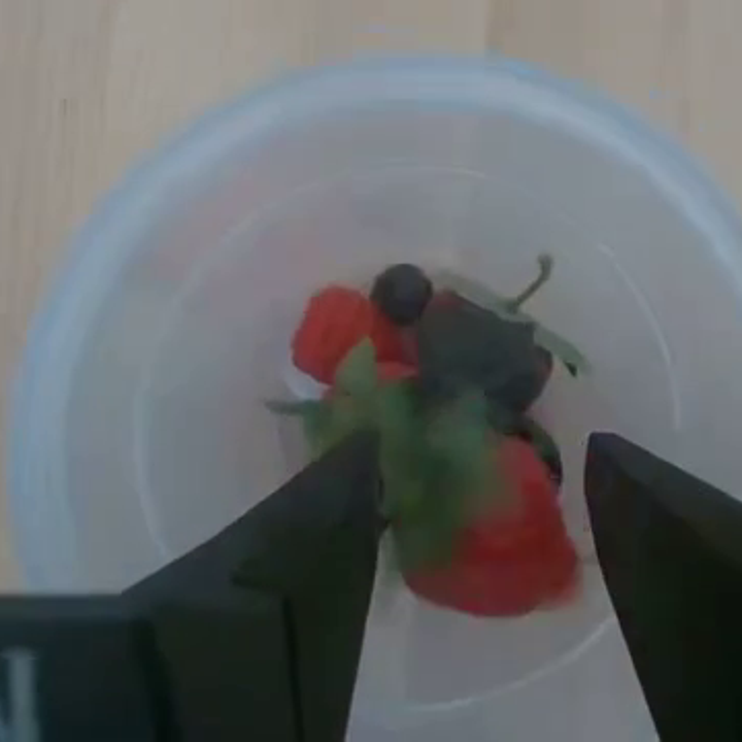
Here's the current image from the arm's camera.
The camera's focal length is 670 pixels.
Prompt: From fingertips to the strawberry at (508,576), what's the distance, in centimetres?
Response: 1.6 centimetres

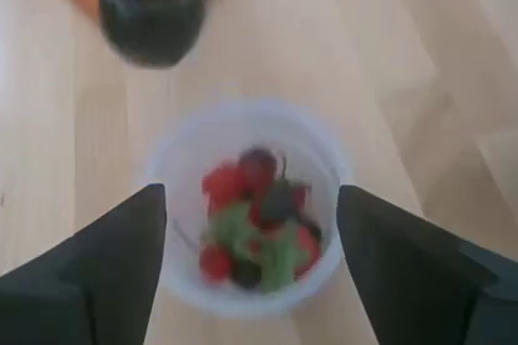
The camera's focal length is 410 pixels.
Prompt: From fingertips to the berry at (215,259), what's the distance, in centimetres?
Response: 12.9 centimetres

